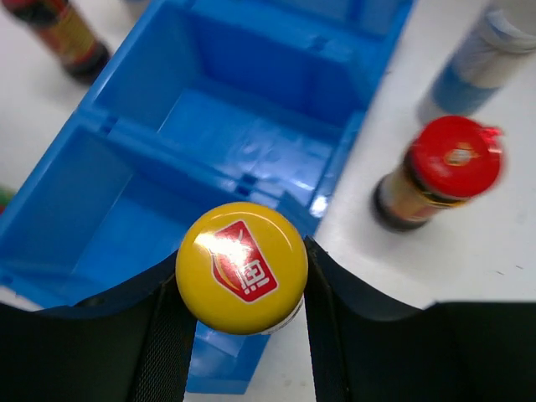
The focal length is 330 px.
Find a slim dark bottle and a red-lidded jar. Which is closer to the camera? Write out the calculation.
Slim dark bottle: at (54, 20), depth ≈ 33.4 cm
Red-lidded jar: at (453, 162), depth ≈ 23.6 cm
Comparison: 23.6 < 33.4
Closer to the camera: red-lidded jar
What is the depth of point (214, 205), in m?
0.335
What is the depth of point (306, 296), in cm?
12.1
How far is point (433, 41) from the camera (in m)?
0.426
